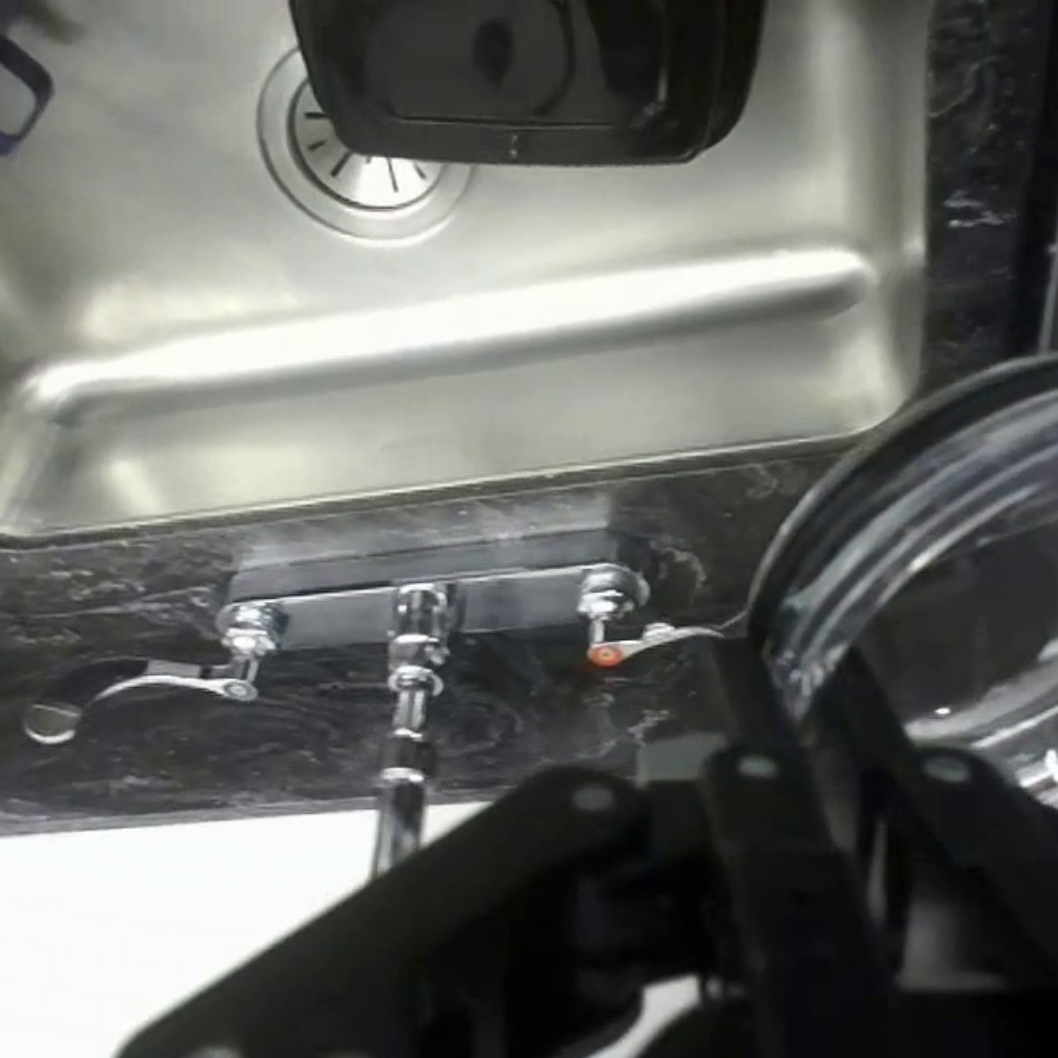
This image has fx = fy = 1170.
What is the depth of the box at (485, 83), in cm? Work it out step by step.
True size ≈ 21.7 cm
Edges: (311, 83), (751, 83)
Apparent size = 751 - 311 = 440 px
Depth = focal length * true size / apparent size = 1170 * 21.7 / 440 = 57.7 cm
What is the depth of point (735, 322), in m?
0.674
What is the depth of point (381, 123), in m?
0.585
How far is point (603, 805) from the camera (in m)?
0.118
